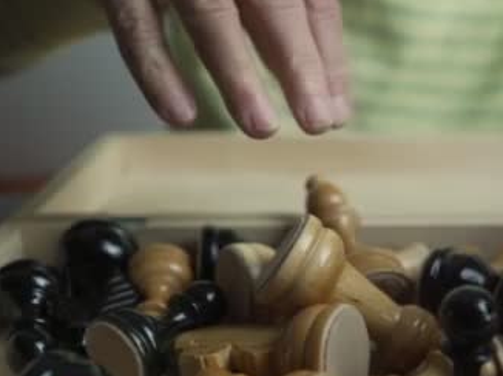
Looking through the camera, the chess piece located at (290, 345) is about 0.552 m away.
The real-world distance between the chess piece located at (290, 345) and the surface at (244, 265) is approximately 0.078 m.
The camera's distance to the surface at (179, 110) comes out to 0.635 m.
Relative to the camera, the surface at (213, 17) sits at a depth of 0.639 m.
distance from the surface at (179, 110) to the surface at (142, 65) is roughly 0.029 m
The picture puts the surface at (142, 65) at a depth of 0.649 m.
Along the camera's viewing axis, the surface at (244, 265) is 0.623 m out.
